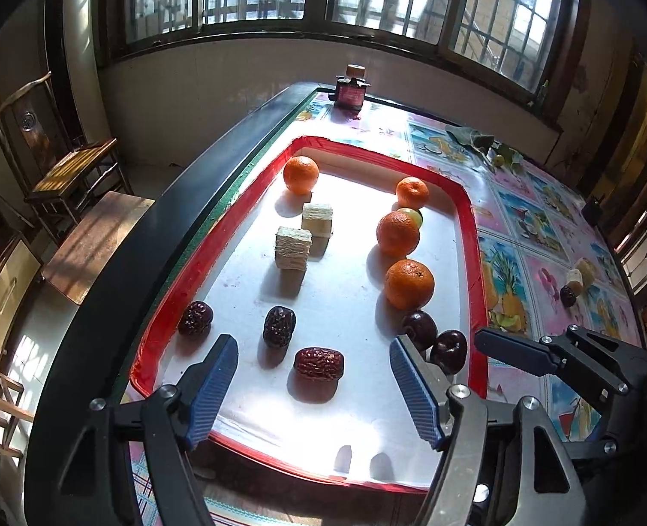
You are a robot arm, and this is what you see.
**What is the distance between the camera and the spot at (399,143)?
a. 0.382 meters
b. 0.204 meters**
a

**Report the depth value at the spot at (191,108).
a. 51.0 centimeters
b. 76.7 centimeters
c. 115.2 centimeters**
c

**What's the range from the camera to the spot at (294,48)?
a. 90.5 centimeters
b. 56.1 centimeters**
a

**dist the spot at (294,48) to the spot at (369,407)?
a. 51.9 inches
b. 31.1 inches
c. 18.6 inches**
a

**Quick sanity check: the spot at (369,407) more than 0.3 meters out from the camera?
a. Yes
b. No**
b

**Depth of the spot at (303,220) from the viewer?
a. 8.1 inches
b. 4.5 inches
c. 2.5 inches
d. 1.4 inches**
a

